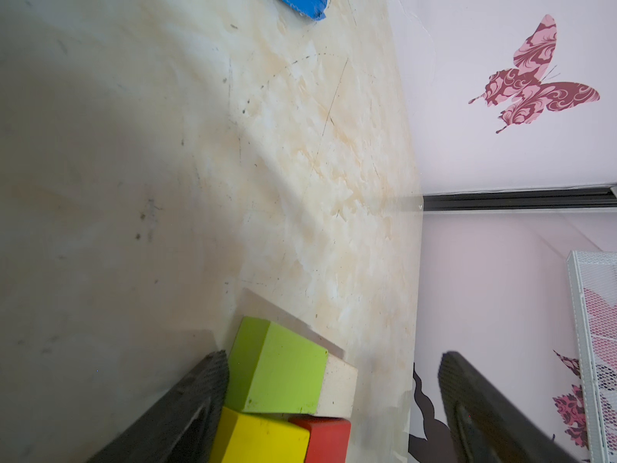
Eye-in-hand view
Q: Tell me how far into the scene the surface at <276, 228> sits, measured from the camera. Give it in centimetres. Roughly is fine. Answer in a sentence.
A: The estimated depth of the surface at <276, 228> from the camera is 12 centimetres.
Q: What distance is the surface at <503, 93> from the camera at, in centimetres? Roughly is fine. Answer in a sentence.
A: Along the camera's viewing axis, the surface at <503, 93> is 41 centimetres out.
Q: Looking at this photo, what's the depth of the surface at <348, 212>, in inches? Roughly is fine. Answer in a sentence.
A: The surface at <348, 212> is at a depth of 8 inches.
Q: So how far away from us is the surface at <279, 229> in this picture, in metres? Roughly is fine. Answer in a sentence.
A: Along the camera's viewing axis, the surface at <279, 229> is 0.13 metres out.
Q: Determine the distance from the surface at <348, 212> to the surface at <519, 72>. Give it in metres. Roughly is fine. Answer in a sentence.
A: Between the surface at <348, 212> and the surface at <519, 72>, the distance is 0.42 metres.
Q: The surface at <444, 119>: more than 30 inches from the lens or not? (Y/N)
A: N
